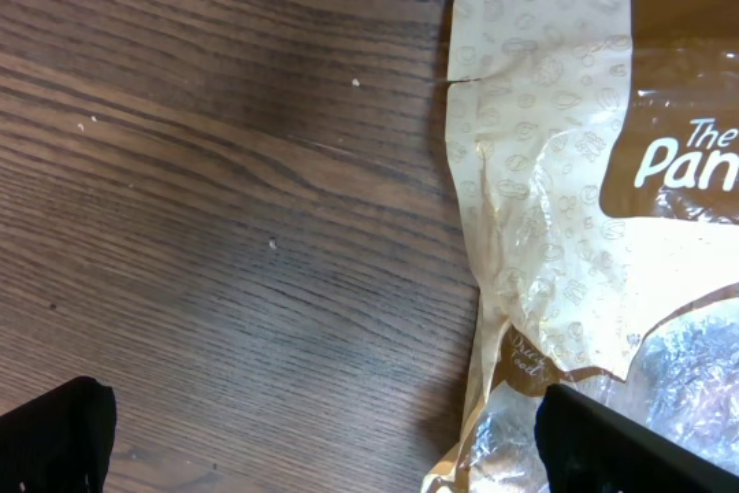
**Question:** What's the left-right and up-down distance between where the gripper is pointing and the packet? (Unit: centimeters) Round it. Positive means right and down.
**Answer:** (+7, -6)

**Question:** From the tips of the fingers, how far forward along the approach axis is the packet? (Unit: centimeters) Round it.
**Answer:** 5

